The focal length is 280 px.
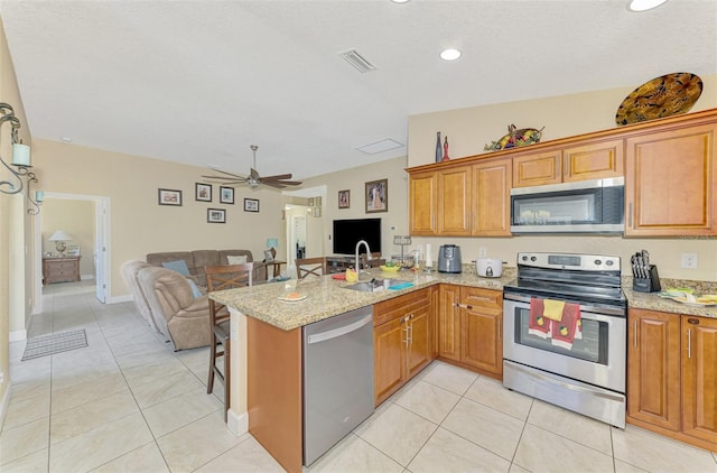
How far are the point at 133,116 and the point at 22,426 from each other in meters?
3.44

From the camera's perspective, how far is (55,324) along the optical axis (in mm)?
4055

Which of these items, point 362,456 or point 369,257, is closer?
point 362,456

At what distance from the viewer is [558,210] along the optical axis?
2480 millimetres

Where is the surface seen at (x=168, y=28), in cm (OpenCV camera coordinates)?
(-142, -155, 207)

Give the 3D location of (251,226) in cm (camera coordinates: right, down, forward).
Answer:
(-284, -25, 736)

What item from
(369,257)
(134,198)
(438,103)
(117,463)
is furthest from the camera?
(134,198)

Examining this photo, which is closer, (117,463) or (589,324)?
(117,463)

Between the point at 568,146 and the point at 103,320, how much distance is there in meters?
6.44

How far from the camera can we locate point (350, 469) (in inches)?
62.8

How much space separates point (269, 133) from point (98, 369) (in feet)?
11.6

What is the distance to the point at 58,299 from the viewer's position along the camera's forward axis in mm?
5531

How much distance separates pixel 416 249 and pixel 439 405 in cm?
183

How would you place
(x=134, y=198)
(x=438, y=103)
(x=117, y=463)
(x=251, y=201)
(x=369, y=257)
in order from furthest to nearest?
(x=251, y=201) > (x=134, y=198) > (x=369, y=257) > (x=438, y=103) > (x=117, y=463)

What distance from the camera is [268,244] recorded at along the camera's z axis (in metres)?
7.64

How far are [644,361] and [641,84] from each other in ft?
7.37

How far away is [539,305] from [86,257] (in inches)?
427

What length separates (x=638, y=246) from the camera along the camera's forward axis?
238 centimetres

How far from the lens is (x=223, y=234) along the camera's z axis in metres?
6.84

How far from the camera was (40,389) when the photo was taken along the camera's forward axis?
237 cm

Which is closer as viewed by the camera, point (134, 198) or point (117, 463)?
point (117, 463)

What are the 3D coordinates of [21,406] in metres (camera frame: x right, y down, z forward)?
(-2.59, 1.31, 2.13)

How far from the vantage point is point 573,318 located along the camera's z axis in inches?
79.0
